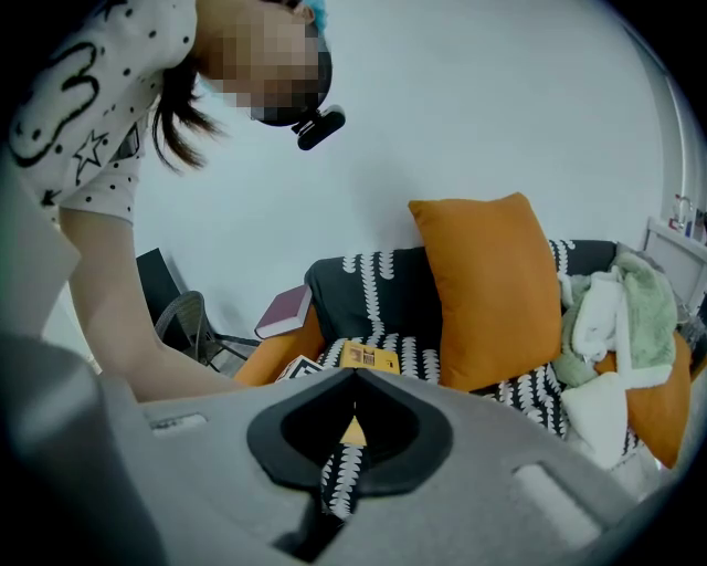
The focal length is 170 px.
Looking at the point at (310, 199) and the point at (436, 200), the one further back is the point at (310, 199).
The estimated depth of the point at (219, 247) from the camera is 30 inches.
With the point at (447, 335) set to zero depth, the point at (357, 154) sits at 3 inches.
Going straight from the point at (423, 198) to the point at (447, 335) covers 16 inches.
